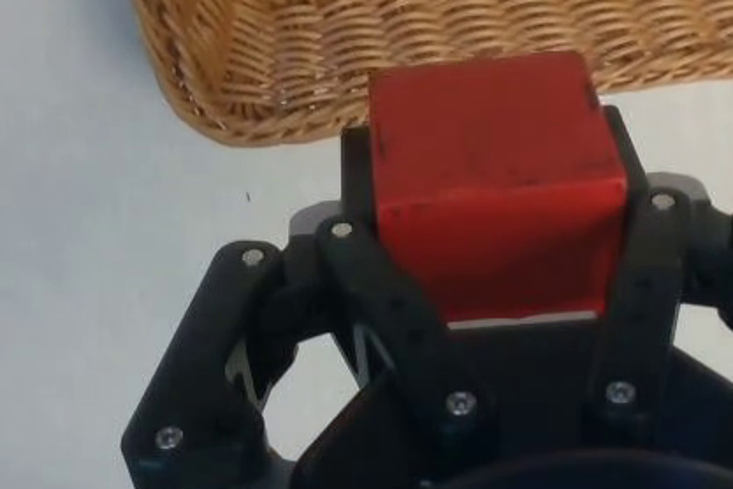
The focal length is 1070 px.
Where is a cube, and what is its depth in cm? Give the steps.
Pixel: (493, 185)
Opposite edges: (375, 201), (627, 180)
Span in pixels = sqrt((627 - 375)^2 + (201 - 180)^2) = 253 px
Real span ≈ 4.2 cm
Distance from the camera = focal length * real span / span in pixels = 1070 * 4.2 / 253 = 17.8 cm
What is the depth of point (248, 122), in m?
0.405
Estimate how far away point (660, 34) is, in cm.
41.6
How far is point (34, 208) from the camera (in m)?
0.505
